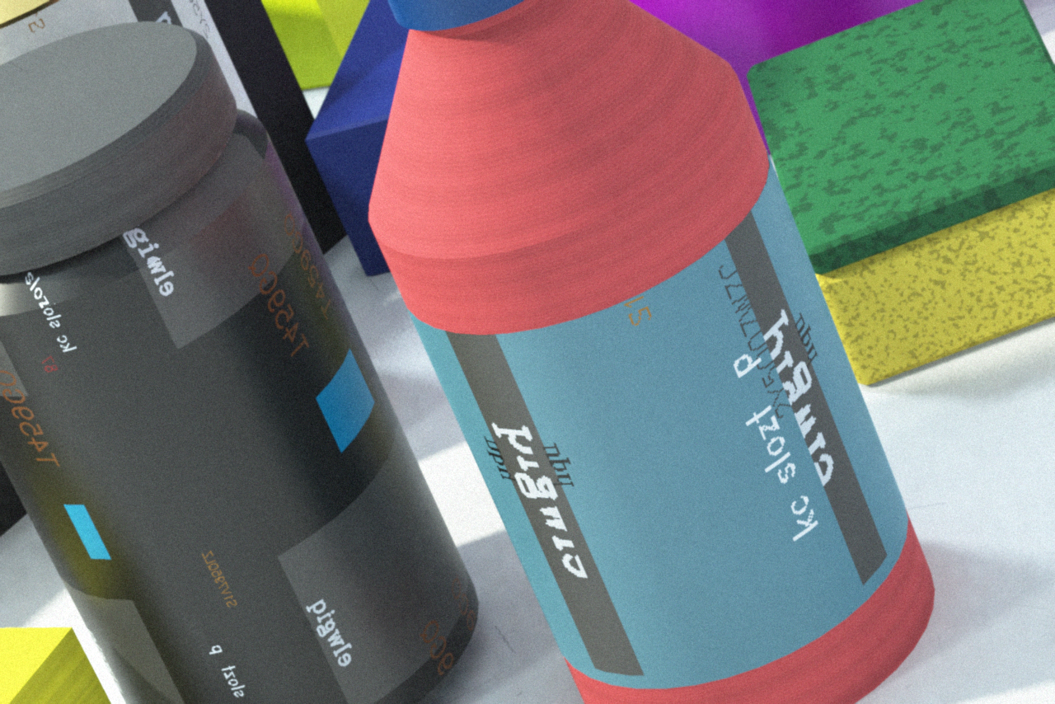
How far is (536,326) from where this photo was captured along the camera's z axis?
62.2cm

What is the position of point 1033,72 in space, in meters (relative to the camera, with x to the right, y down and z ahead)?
(0.097, -0.054, 0.759)

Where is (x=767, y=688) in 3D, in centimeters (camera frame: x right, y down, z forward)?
(4.0, 5.5, 65.4)

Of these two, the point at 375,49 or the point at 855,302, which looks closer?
the point at 855,302

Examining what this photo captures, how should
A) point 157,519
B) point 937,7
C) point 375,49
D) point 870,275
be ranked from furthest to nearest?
point 375,49
point 937,7
point 870,275
point 157,519

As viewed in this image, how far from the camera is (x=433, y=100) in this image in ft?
2.042

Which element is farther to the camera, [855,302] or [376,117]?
[376,117]

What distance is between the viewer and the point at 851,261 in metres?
0.733

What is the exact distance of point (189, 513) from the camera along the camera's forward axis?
0.670 m

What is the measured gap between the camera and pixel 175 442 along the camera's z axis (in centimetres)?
66.4

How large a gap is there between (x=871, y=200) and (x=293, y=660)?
0.469 feet

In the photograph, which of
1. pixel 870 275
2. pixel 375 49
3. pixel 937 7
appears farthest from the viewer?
pixel 375 49

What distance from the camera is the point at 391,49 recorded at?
872mm

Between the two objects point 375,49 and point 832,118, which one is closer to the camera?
point 832,118

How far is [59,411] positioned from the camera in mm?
663

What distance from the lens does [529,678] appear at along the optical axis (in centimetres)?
70.4

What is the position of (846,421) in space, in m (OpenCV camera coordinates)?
(0.052, 0.011, 0.652)

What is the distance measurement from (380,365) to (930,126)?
5.41 inches

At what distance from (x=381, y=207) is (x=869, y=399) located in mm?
141

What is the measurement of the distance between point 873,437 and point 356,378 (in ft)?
0.298

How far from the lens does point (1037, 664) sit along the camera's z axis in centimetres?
65.1

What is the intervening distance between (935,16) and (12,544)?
8.58 inches

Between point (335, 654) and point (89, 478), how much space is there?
0.054 meters
